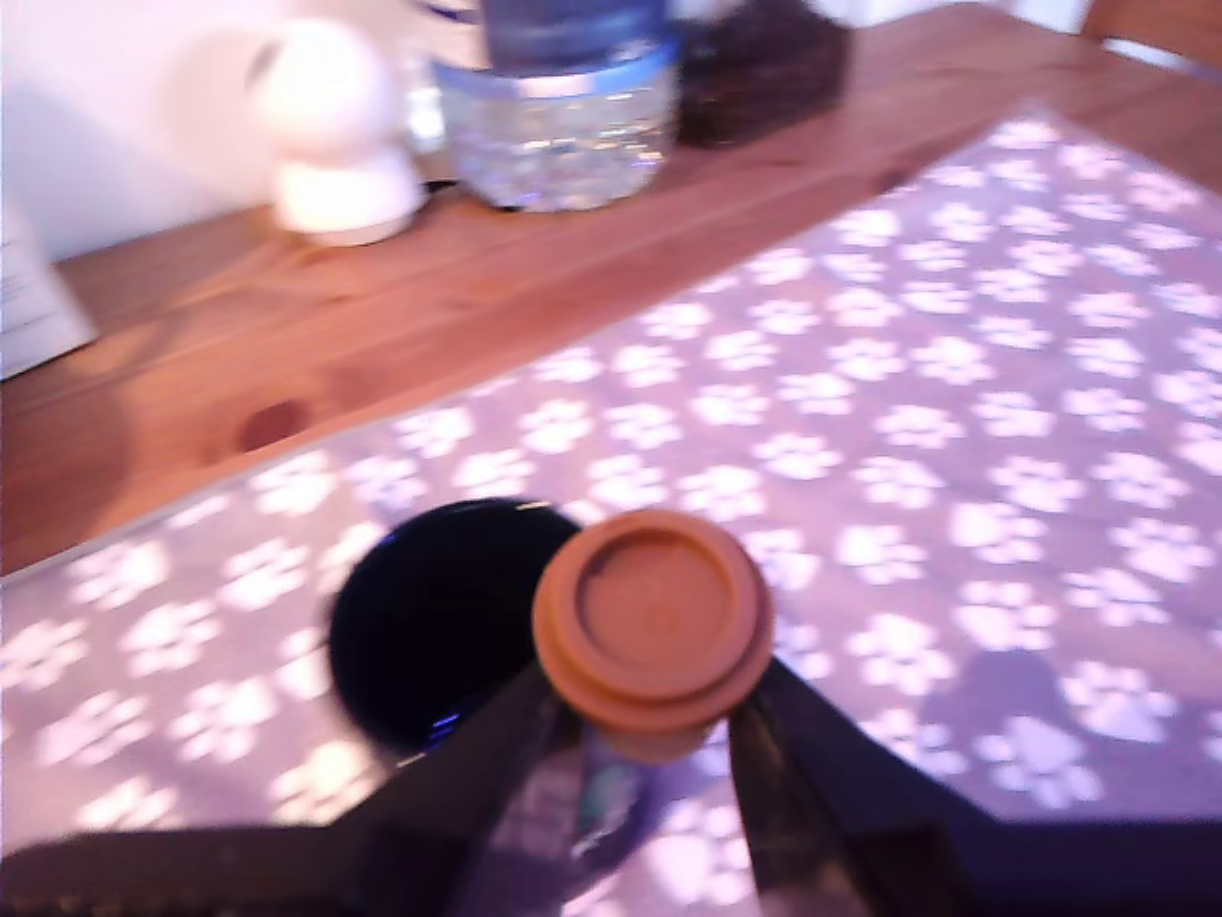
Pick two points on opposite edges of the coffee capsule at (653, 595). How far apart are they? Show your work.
Physical span ~ 2.7 cm
Edges: (653, 509), (653, 734)
Span in pixels = 734 - 509 = 225 px
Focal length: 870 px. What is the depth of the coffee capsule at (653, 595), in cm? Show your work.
Depth = focal length * physical span / span in pixels = 870 * 2.7 / 225 = 10.4 cm
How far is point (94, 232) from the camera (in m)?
0.543
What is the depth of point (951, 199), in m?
0.535
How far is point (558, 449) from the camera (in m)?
0.394
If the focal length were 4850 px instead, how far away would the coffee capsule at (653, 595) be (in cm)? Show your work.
Depth = focal length * physical span / span in pixels = 4850 * 2.7 / 225 = 58.2 cm
